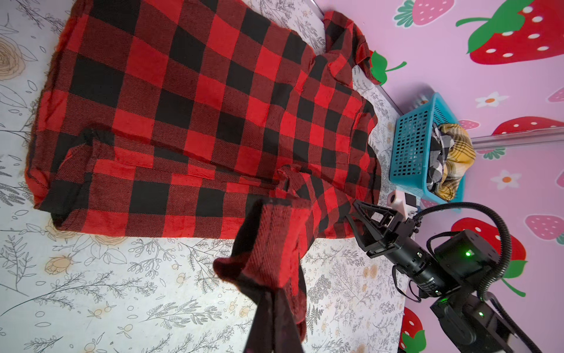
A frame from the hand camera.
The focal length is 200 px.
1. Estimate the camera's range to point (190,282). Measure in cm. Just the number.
28.5
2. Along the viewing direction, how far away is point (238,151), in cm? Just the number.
31.6
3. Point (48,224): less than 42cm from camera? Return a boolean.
True
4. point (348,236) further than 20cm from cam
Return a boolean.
True
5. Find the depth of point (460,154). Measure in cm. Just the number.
60.5
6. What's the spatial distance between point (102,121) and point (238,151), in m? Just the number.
0.167
